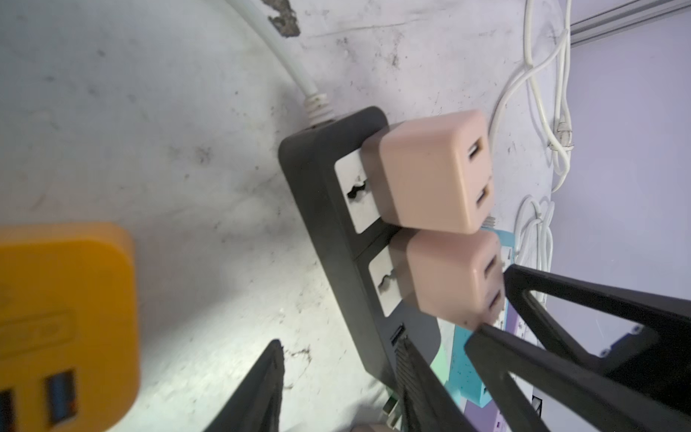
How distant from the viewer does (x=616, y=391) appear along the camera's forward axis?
0.082 meters

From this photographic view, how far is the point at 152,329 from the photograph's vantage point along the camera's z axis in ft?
0.316

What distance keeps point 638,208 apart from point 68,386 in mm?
724

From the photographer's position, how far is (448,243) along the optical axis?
0.366 feet

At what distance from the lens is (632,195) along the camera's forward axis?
46.6 cm

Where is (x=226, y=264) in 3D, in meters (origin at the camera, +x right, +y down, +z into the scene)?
(-0.053, 0.020, 0.111)

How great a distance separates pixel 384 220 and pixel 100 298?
0.104 meters

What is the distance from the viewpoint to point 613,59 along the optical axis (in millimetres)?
489

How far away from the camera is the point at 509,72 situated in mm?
308

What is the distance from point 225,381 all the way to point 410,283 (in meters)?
0.097

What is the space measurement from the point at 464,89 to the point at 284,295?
0.772 feet

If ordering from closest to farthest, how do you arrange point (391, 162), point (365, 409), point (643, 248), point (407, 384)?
1. point (407, 384)
2. point (391, 162)
3. point (365, 409)
4. point (643, 248)

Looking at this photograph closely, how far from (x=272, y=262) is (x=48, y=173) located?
81mm

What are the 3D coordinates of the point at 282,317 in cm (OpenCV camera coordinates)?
(-3.3, 4.9, 13.1)

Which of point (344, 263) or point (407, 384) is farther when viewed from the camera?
point (344, 263)

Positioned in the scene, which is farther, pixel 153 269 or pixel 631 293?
pixel 631 293

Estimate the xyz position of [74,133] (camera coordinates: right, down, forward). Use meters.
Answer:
(-0.085, -0.024, 0.079)

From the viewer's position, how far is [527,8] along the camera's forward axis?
1.070 ft

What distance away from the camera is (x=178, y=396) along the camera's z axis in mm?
104

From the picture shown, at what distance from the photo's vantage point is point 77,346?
0.062 meters

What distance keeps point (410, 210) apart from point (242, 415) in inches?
3.43

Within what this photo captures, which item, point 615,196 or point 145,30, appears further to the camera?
point 615,196

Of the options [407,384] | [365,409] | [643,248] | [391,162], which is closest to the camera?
[407,384]
